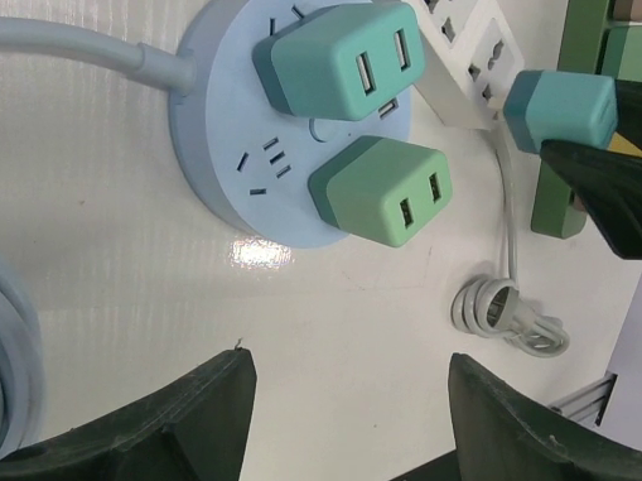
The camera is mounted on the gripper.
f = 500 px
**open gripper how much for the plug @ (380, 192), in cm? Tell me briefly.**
About 5.4 cm.

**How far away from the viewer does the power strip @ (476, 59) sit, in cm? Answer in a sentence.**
I'd say 25.5 cm.

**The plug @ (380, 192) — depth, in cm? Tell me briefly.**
Roughly 18.3 cm.

